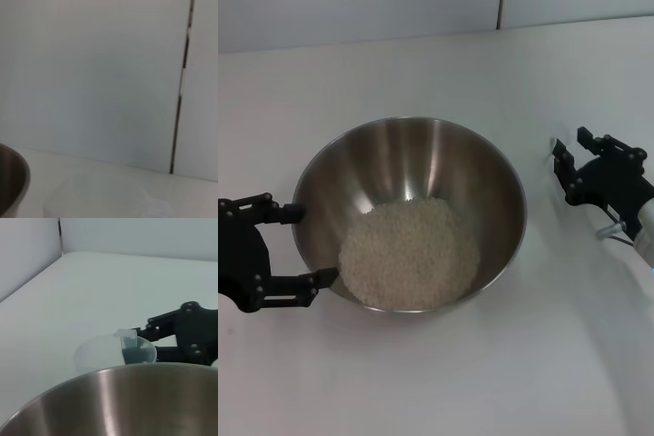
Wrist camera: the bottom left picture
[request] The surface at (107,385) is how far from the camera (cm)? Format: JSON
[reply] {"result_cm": 37.1}
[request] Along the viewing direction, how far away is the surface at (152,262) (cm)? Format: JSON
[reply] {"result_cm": 80.5}
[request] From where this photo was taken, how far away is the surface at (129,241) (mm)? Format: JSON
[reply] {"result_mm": 825}
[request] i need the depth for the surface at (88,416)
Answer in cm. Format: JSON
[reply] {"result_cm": 36.5}
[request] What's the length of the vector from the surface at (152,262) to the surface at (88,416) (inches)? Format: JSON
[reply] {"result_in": 18.9}
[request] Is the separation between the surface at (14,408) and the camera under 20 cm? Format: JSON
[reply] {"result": false}
